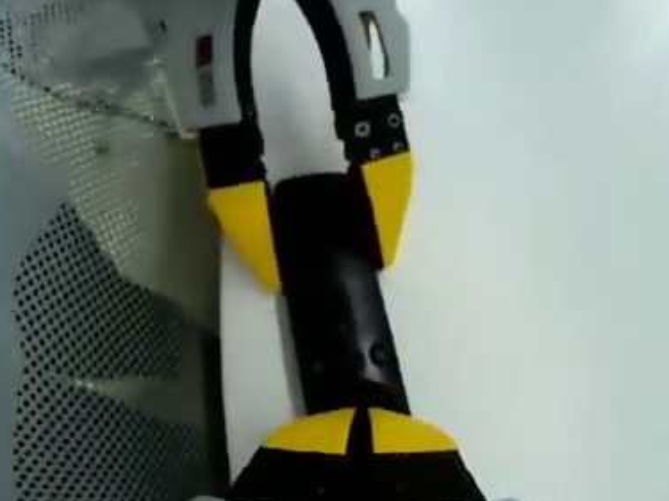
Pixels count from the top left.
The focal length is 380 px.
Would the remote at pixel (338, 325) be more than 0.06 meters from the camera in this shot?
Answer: Yes.
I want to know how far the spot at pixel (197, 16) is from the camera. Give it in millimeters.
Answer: 101 millimeters.
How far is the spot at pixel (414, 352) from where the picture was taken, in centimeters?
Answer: 14.9 centimeters.
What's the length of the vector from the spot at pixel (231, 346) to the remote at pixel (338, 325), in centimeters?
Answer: 5.0 centimeters.
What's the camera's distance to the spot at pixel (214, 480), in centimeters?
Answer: 14.1 centimeters.
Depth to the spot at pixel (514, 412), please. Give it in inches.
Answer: 5.3 inches.
